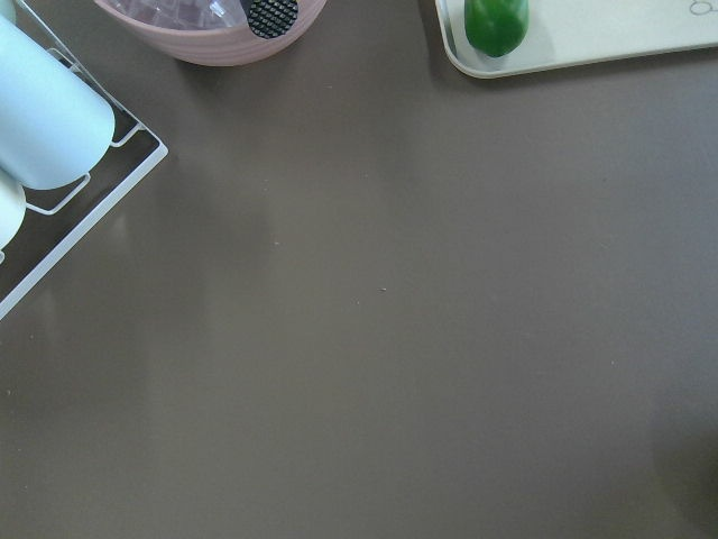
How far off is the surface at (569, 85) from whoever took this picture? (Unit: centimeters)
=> 43.0 centimeters
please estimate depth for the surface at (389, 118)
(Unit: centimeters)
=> 42.5 centimeters
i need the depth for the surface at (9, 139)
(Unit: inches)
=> 11.5 inches
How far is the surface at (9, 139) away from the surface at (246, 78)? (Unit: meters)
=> 0.194 meters
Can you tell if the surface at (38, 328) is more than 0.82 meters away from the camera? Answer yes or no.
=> no
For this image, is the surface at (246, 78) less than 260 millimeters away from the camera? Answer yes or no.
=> no
